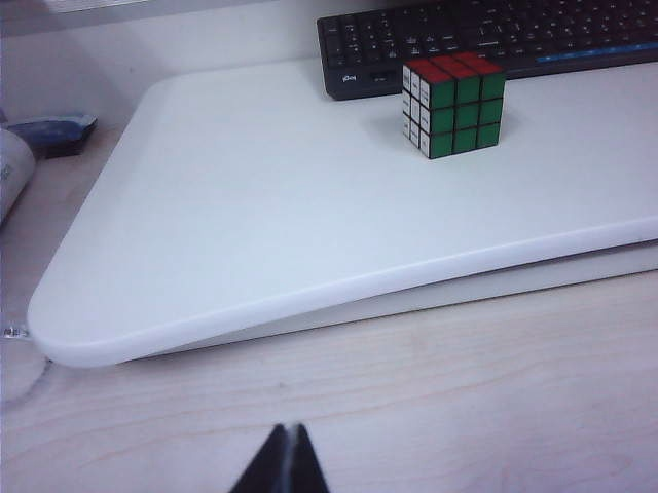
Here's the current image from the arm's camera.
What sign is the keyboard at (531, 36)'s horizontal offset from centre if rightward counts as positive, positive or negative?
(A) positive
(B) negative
A
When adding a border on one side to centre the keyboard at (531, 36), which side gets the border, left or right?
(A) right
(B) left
A
